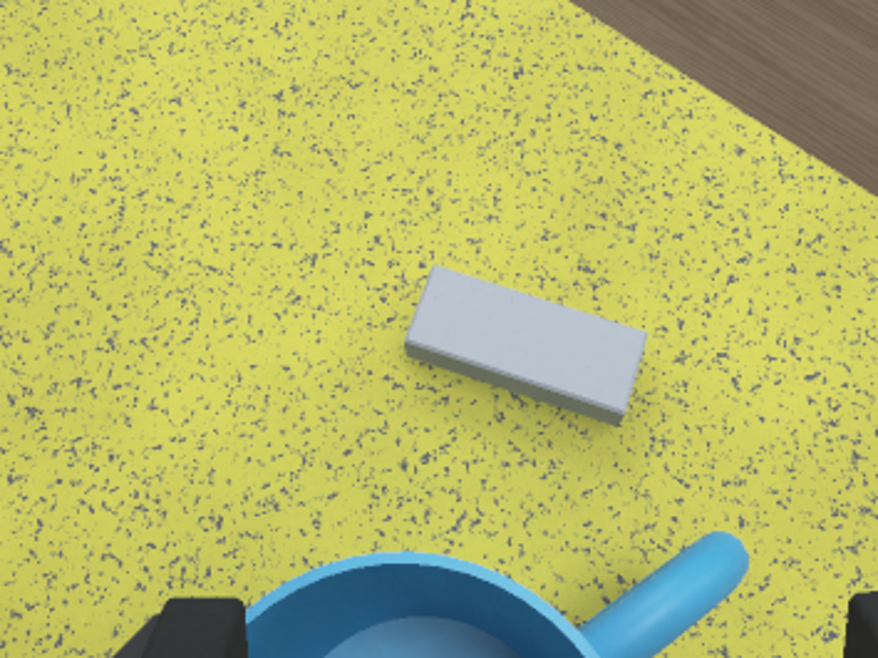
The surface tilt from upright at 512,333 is 90°.
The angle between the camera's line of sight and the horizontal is 71°.
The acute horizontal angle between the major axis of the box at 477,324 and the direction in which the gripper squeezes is 20°.
